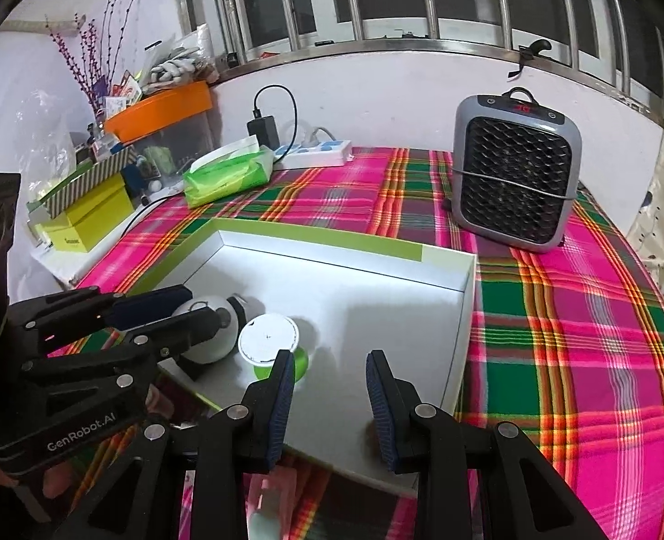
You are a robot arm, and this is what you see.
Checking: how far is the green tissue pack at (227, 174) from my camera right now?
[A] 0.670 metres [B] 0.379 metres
B

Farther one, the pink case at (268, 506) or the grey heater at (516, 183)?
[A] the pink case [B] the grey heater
B

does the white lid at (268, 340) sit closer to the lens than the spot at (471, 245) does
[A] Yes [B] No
A

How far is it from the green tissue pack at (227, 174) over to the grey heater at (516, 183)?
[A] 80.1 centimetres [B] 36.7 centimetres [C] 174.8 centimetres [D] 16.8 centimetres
B

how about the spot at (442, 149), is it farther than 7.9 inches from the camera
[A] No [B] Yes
B

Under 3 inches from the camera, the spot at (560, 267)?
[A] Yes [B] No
B

